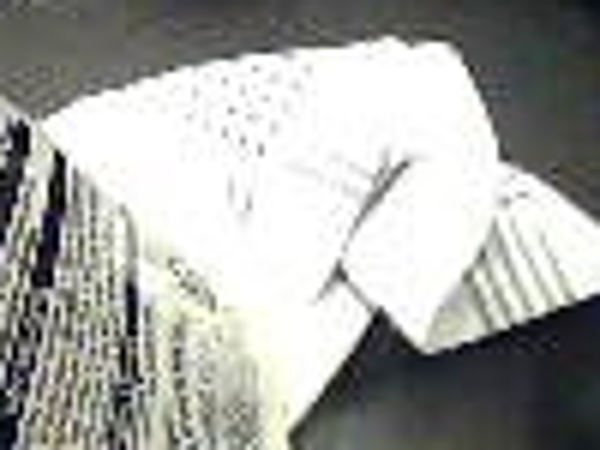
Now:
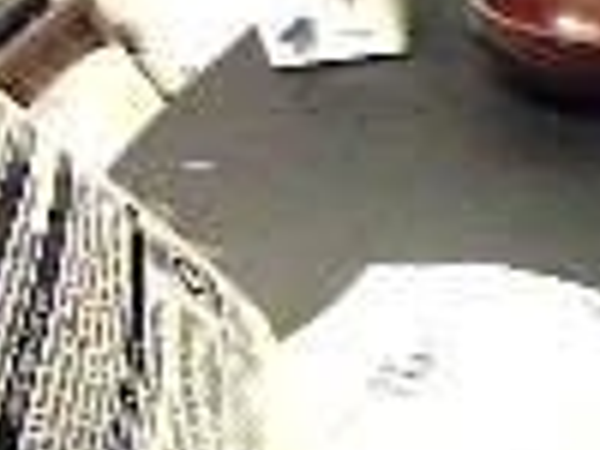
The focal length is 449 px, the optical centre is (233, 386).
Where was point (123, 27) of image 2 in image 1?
out of view
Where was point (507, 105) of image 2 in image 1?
out of view
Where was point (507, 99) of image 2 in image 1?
out of view
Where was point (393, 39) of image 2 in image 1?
out of view
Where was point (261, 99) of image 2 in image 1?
out of view
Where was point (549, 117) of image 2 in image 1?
out of view
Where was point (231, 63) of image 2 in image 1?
out of view
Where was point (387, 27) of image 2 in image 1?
out of view
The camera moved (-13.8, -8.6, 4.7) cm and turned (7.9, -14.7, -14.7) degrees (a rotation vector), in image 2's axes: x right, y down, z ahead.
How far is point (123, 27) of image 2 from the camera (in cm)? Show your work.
Same point in image 1: out of view, so can't triangulate
Depth by eye ≈ 101.3 cm
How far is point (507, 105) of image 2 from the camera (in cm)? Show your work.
Same point in image 1: out of view, so can't triangulate
Depth by eye ≈ 33.7 cm
